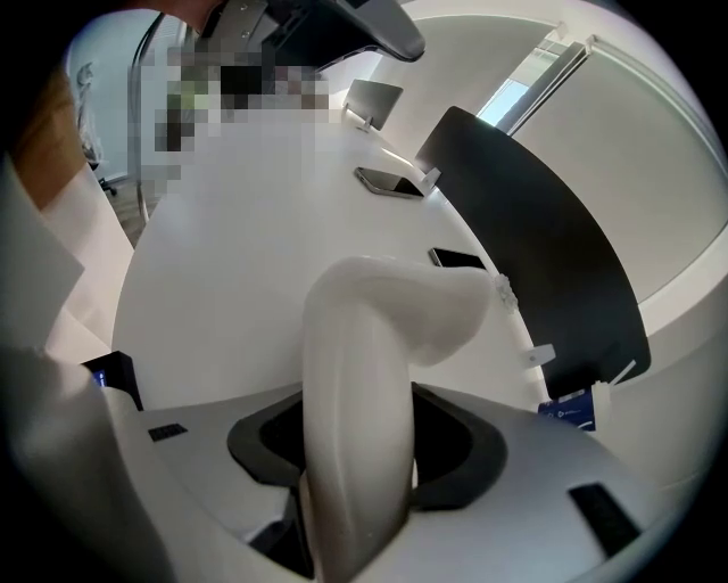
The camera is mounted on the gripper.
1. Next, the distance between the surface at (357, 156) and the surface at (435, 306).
It's about 443 millimetres.
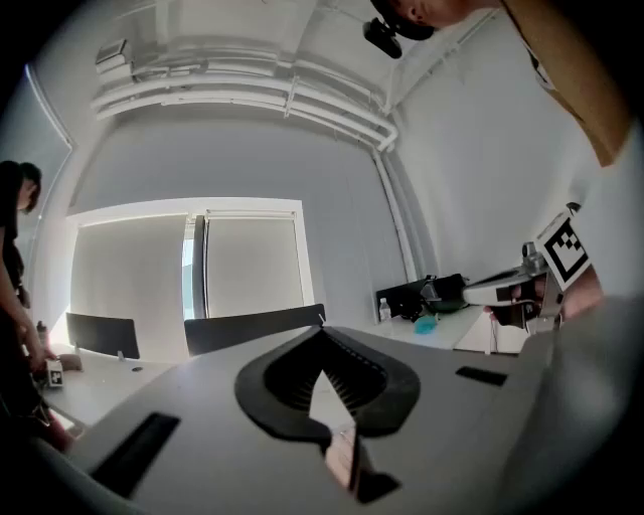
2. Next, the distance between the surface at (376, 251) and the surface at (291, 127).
It's about 1683 millimetres.
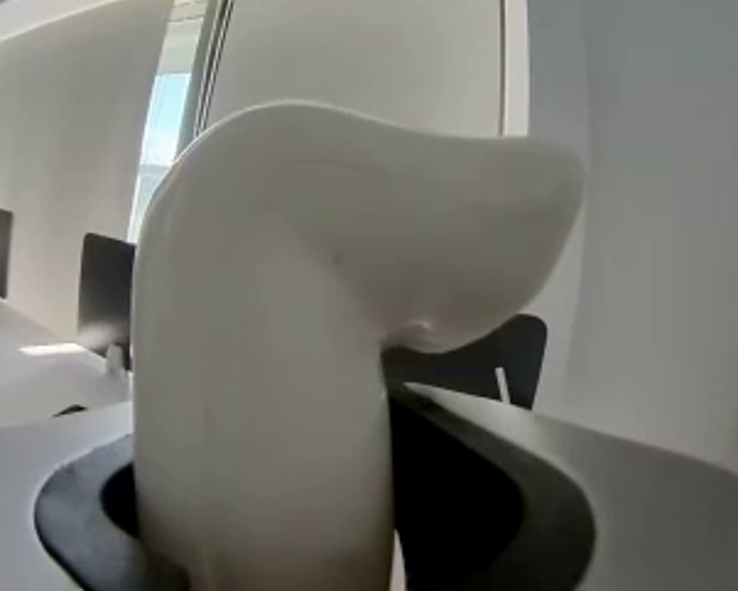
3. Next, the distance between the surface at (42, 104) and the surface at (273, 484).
It's about 1479 millimetres.
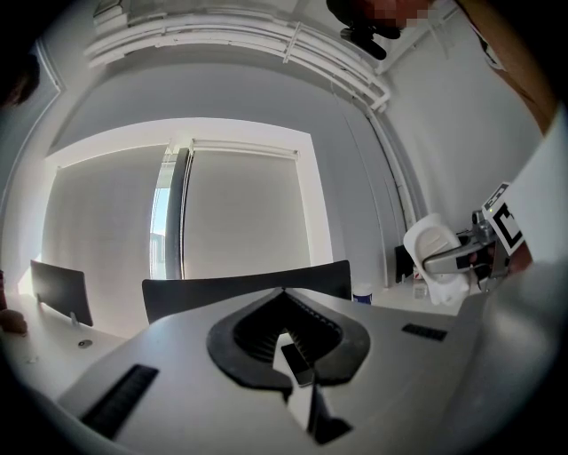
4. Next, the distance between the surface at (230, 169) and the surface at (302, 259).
It's about 704 millimetres.
